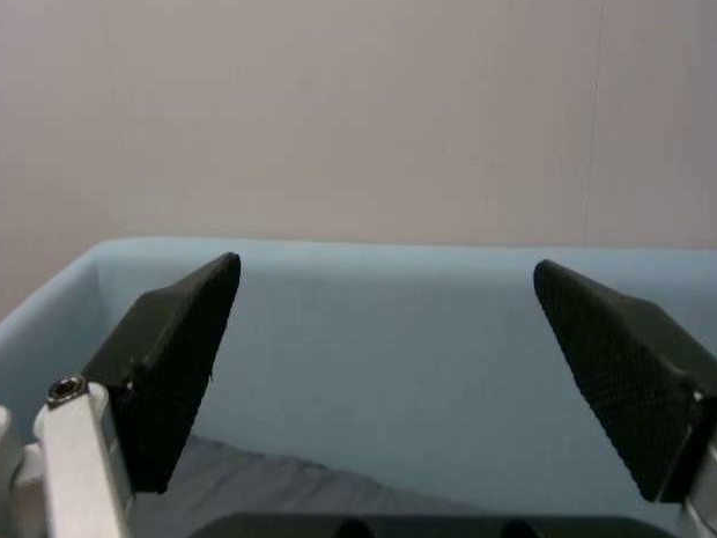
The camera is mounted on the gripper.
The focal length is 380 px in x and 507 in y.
Query: Which of the spot at pixel (593, 477) and the spot at pixel (174, 256) is the camera farther from?
Result: The spot at pixel (174, 256).
Query: The spot at pixel (381, 388) and the spot at pixel (35, 88): which of them is farther from the lens?
Result: The spot at pixel (35, 88).
Query: nearer the camera? the spot at pixel (376, 213) or the spot at pixel (516, 392)
Result: The spot at pixel (516, 392).
Query: How far does the camera sit from the spot at pixel (285, 255)? Use inches.
Result: 31.9 inches.
Query: How far from the spot at pixel (376, 213) is the spot at pixel (35, 88)? Use inches.
Result: 39.7 inches.
Query: dist the spot at pixel (285, 255) to the spot at pixel (381, 388)? Use inches.
Result: 11.6 inches.
